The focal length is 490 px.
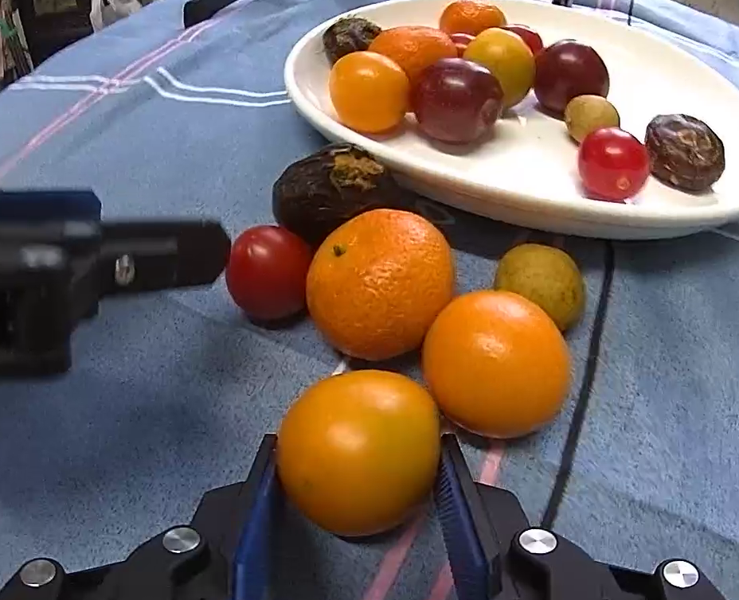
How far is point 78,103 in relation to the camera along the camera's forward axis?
0.989 feet

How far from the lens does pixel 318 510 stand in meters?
0.099

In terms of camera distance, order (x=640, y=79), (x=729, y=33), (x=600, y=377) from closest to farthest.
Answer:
(x=600, y=377) → (x=640, y=79) → (x=729, y=33)

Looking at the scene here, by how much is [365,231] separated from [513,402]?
61 mm

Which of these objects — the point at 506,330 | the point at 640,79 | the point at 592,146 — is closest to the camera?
the point at 506,330

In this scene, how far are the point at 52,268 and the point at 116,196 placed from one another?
174mm

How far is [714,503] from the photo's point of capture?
4.12 inches

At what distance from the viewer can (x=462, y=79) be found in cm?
18.5

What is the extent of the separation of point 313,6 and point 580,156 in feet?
1.010

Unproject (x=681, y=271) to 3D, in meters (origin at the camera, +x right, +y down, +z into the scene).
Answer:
(0.119, -0.012, 0.161)

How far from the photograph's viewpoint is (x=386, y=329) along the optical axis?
12.7cm

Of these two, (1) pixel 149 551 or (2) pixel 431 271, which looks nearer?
(1) pixel 149 551

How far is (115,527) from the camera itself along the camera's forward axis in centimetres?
11.4

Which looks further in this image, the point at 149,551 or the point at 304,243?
the point at 304,243

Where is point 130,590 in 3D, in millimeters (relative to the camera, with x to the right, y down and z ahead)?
(-36, 44, 58)

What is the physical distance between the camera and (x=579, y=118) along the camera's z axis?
19.6 cm

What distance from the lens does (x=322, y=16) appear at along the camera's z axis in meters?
0.361

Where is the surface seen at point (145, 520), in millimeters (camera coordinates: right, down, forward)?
(-62, 60, 116)

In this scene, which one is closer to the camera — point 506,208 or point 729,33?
point 506,208

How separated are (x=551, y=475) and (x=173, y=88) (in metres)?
0.312

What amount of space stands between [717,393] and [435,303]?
9.8 centimetres

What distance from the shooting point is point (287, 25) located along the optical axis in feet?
1.148

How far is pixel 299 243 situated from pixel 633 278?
11.8 centimetres
